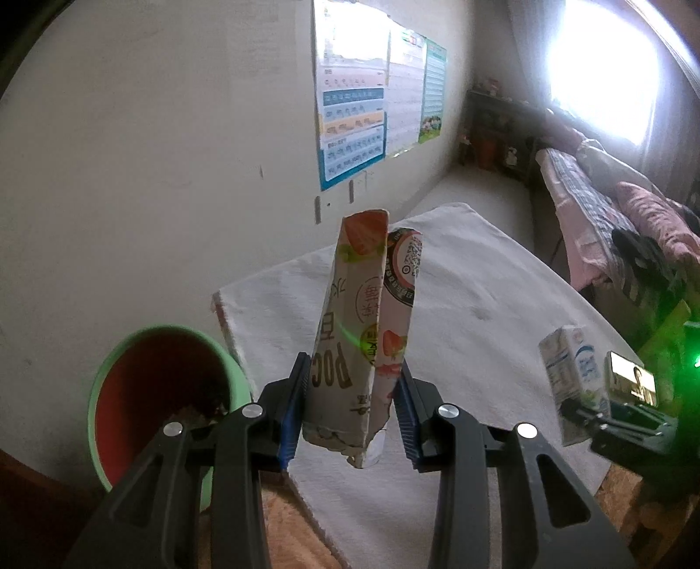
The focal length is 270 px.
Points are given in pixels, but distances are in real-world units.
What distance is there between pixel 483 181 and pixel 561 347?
2090mm

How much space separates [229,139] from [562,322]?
650 millimetres

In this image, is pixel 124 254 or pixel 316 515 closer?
pixel 316 515

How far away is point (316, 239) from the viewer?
791 mm

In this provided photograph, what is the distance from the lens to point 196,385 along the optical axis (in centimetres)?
33.2

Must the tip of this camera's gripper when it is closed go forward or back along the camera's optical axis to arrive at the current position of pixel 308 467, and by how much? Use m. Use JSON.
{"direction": "forward", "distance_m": 0.080}

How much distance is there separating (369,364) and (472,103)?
2.646m

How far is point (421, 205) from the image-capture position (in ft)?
4.778

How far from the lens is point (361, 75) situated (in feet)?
1.953

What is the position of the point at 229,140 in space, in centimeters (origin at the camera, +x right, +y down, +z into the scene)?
(-22.3, -28.5, 39.9)

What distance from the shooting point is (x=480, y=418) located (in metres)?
0.242

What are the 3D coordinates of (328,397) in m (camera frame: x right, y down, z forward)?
(-0.007, 0.033, 0.084)

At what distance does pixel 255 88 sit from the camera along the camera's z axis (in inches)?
14.86

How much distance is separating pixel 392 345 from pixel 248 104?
20.61 inches

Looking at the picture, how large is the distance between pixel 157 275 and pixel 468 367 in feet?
1.662

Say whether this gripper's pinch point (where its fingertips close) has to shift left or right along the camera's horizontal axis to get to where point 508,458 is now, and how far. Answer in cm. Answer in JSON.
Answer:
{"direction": "right", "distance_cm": 4.5}

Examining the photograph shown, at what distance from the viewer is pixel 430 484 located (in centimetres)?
19.8

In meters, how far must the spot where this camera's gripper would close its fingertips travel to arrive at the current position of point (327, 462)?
0.149

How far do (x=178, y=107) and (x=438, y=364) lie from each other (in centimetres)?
52.9

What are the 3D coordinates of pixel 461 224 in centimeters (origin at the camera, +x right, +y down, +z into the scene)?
(22.3, -14.3, 49.7)

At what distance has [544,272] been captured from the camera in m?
0.405

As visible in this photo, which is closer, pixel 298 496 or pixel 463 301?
pixel 298 496

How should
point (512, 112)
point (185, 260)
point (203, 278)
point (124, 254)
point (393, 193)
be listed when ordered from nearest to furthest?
point (124, 254) < point (185, 260) < point (203, 278) < point (393, 193) < point (512, 112)

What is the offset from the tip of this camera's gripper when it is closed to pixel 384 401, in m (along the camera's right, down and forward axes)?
(0.012, 0.002, -0.043)

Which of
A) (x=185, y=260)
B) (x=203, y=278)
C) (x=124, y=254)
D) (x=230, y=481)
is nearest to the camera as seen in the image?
(x=230, y=481)

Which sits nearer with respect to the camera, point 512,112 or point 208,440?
point 208,440

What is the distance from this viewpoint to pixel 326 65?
480 millimetres
